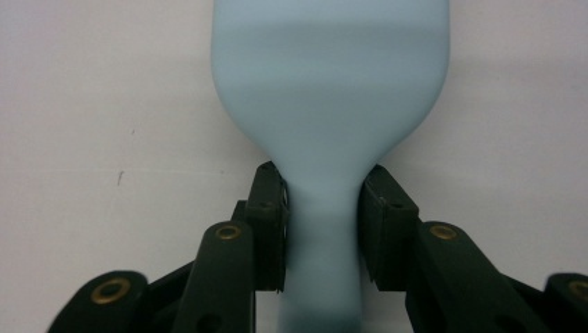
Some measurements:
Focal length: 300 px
In camera coordinates, the hairbrush located at x=329, y=83 has a depth of 2.7 inches.
The scene depth at point x=438, y=190 is 4.3 inches.
Of point x=25, y=161 and point x=377, y=186, the one with the larger depth is point x=25, y=161.
Of point x=418, y=183 and point x=290, y=253, the one nearer the lens is point x=290, y=253.
Point x=107, y=90 is more remote from the camera than point x=228, y=61 by 2.1 inches.
